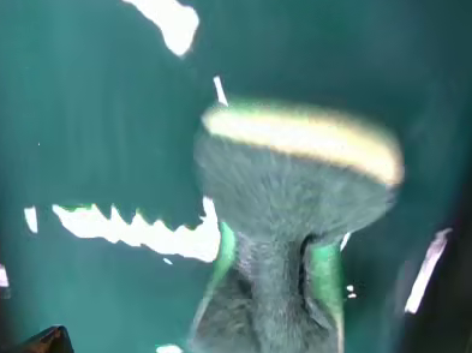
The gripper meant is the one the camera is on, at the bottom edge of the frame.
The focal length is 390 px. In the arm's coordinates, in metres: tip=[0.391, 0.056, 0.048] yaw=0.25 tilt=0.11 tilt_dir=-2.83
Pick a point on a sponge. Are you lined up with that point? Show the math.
Sponge: pixel (294, 220)
Where the gripper would land: (276, 287)
Offset right in the image ≈ 0.005 m
Offset up in the image ≈ 0.024 m
Image right, in the arm's axes = (cos(yaw), sin(yaw)) = (cos(0.25), sin(0.25)) = (0.969, 0.247)
Image up, in the arm's axes = (-sin(yaw), cos(yaw)) = (-0.247, 0.969)
Move = offset right * image right + offset up * image up = 0.005 * (0.969, 0.247) + 0.024 * (-0.247, 0.969) = (-0.001, 0.024) m
Target = tip + move = (0.391, 0.056) + (-0.001, 0.024) = (0.390, 0.080) m
Distance to move = sqrt((-0.001)^2 + 0.024^2) = 0.024 m
Lined up (within 0.02 m)? 0.024 >= 0.02, so no
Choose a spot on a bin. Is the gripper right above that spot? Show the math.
Bin: pixel (67, 124)
Where the gripper would land: (276, 287)
Offset right in the image ≈ -0.071 m
Offset up in the image ≈ 0.040 m
Image right, in the arm's axes = (cos(yaw), sin(yaw)) = (cos(0.25), sin(0.25)) = (0.969, 0.247)
Image up, in the arm's axes = (-sin(yaw), cos(yaw)) = (-0.247, 0.969)
Move = offset right * image right + offset up * image up = -0.071 * (0.969, 0.247) + 0.040 * (-0.247, 0.969) = (-0.079, 0.021) m
Target = tip + move = (0.391, 0.056) + (-0.079, 0.021) = (0.312, 0.077) m
Distance to move = sqrt((-0.079)^2 + 0.021^2) = 0.082 m
Lined up (within 0.02 m)? 0.082 >= 0.02, so no
